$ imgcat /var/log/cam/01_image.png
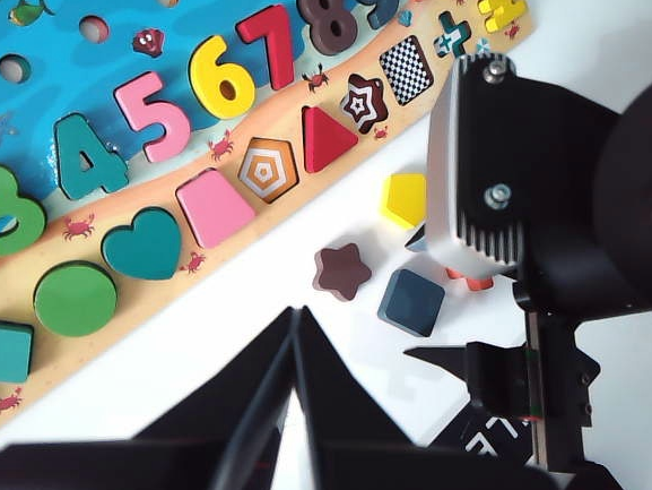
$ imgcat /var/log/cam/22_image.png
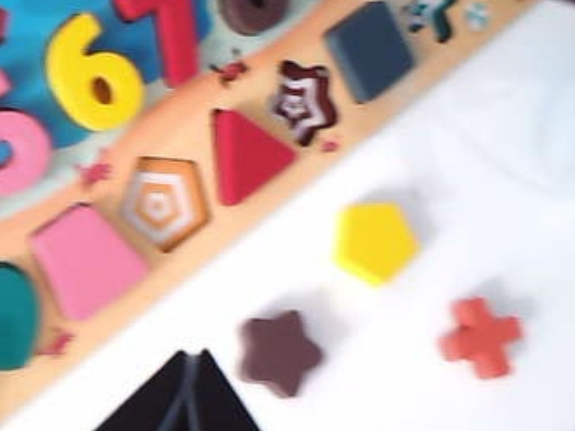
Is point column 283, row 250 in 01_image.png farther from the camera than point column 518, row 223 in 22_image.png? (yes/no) No.
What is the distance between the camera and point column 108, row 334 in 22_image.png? 9.2 inches.
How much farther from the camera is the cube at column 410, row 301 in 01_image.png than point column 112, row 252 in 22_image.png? 1.4 inches.
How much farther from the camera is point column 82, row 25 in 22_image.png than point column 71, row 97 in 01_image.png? 1.3 inches.
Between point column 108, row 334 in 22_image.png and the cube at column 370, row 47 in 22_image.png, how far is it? 5.3 inches.
